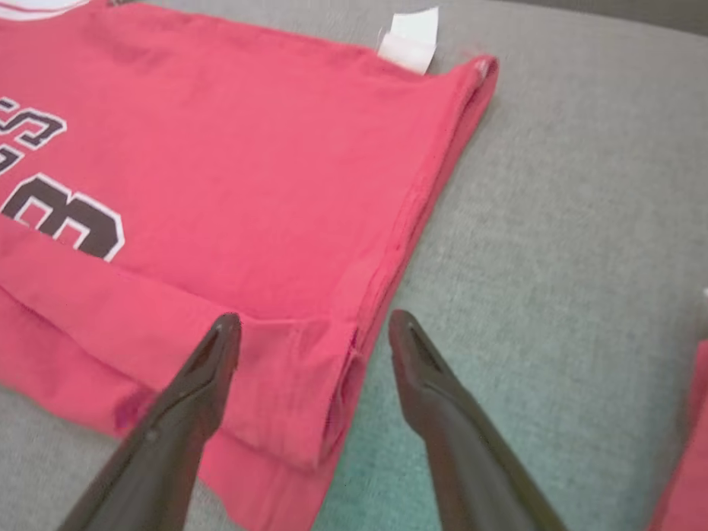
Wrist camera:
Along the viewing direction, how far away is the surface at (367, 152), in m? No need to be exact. 0.18
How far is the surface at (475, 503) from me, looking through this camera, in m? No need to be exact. 0.06
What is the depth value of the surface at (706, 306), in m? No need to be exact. 0.15
